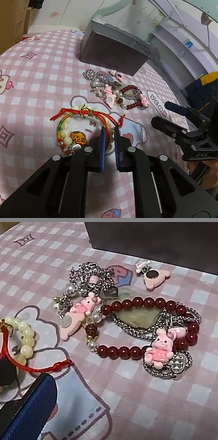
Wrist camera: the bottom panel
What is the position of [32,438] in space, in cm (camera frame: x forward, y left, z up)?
(9.0, 3.2, -4.3)

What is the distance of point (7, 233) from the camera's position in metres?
0.317

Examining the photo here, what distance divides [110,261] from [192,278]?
3.07 inches

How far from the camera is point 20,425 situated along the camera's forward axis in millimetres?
83

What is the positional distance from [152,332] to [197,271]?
7.0 centimetres

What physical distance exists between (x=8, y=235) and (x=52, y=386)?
0.277 metres

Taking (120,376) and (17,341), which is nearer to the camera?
(120,376)

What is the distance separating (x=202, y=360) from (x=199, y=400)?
0.026 m

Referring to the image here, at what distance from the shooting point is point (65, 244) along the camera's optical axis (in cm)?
25.8

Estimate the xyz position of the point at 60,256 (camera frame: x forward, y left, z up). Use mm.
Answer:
(248, 52, 75)

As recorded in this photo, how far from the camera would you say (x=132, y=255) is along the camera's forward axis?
0.220m

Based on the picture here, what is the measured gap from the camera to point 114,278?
209 mm

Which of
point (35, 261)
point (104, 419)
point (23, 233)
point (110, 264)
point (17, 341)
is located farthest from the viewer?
point (23, 233)

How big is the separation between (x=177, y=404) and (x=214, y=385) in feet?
0.080

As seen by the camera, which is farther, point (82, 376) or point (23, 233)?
point (23, 233)

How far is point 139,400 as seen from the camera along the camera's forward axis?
5.62 inches

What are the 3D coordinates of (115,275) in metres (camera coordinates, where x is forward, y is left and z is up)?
(0.210, -0.005, 0.047)

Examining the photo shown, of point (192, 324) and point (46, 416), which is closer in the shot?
point (46, 416)

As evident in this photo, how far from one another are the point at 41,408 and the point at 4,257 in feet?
0.776

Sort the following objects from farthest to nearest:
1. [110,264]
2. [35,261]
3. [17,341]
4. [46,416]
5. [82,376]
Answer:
[35,261]
[110,264]
[17,341]
[82,376]
[46,416]

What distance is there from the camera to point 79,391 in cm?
15.6

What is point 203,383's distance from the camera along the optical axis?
0.138 metres

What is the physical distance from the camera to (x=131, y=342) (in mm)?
168
